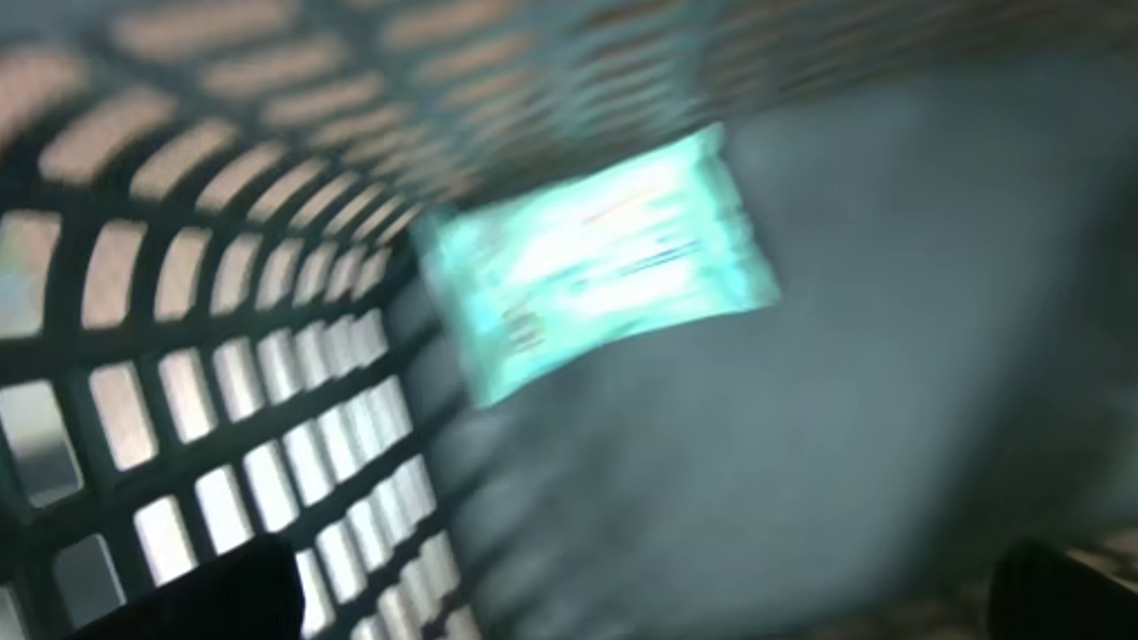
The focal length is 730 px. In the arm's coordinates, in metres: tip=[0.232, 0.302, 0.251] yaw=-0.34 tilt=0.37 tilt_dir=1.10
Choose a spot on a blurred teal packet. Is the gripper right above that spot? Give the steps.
Blurred teal packet: pixel (589, 263)
Where the gripper would land: (611, 348)
Offset right in the picture ~ -0.009 m
Offset up in the picture ~ 0.038 m
Picture right, in the arm's axes = (cos(yaw), sin(yaw)) = (cos(-0.34), sin(-0.34)) = (0.943, -0.333)
Picture up, in the arm's axes = (-sin(yaw), cos(yaw)) = (0.333, 0.943)
Move = offset right * picture right + offset up * picture up = -0.009 * (0.943, -0.333) + 0.038 * (0.333, 0.943) = (0.004, 0.039) m
Goal = tip + move = (0.232, 0.302) + (0.004, 0.039) = (0.236, 0.341) m
Length of the move = sqrt(0.004**2 + 0.039**2) = 0.039 m
Lined up (within 0.02 m)? 0.039 >= 0.02, so no
